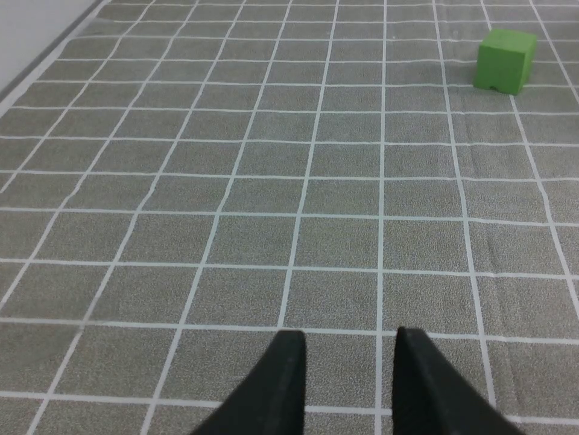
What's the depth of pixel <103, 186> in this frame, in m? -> around 0.357 metres
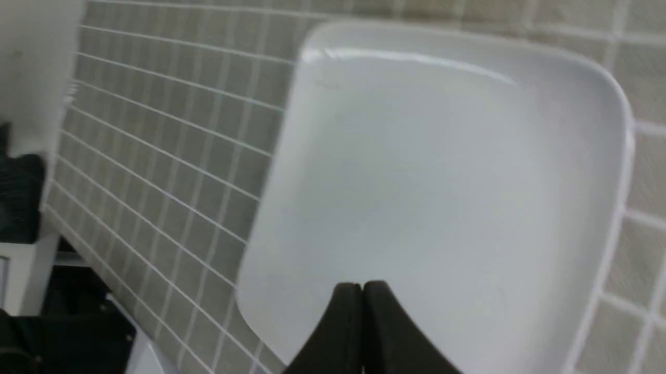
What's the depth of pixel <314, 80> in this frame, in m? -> around 0.375 metres
